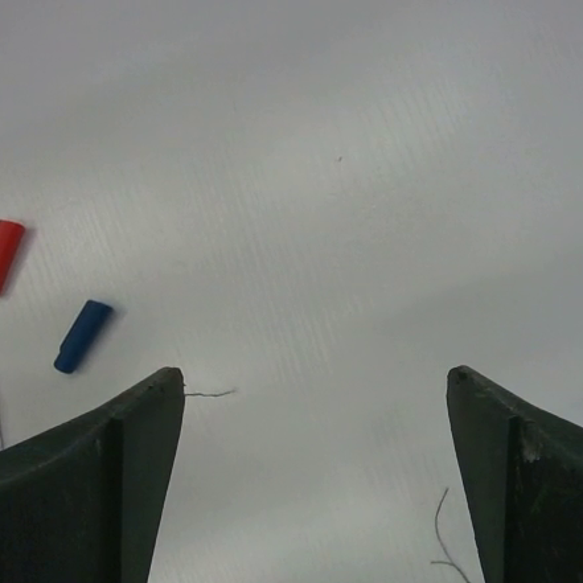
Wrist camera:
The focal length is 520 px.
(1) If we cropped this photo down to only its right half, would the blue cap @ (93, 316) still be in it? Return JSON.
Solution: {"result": "no"}
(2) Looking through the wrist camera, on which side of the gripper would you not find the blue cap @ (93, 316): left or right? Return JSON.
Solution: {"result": "right"}
